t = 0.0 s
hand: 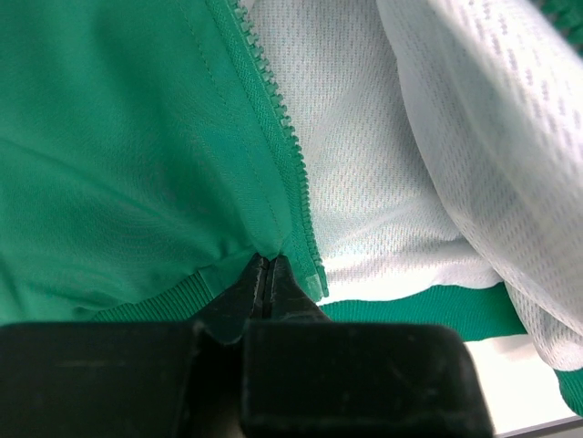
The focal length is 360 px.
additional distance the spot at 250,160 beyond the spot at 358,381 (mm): 89
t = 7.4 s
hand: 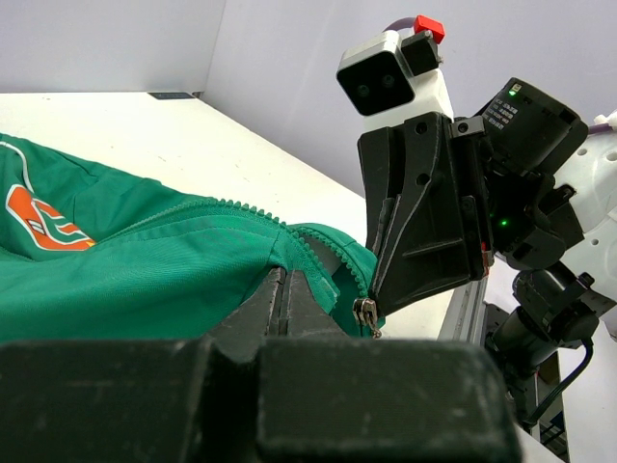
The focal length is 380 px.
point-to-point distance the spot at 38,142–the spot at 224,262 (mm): 478
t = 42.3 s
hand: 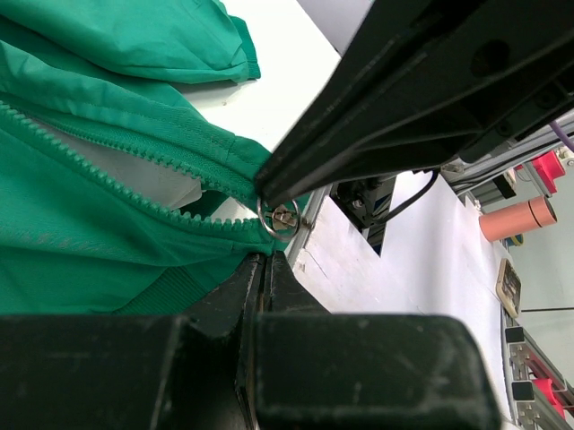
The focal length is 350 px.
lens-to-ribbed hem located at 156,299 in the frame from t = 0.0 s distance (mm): 148
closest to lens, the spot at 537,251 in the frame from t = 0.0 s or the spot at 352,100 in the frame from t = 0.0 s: spot at 537,251 in the frame from t = 0.0 s
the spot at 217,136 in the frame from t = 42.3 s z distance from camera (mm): 136
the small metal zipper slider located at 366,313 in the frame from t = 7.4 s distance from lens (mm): 172
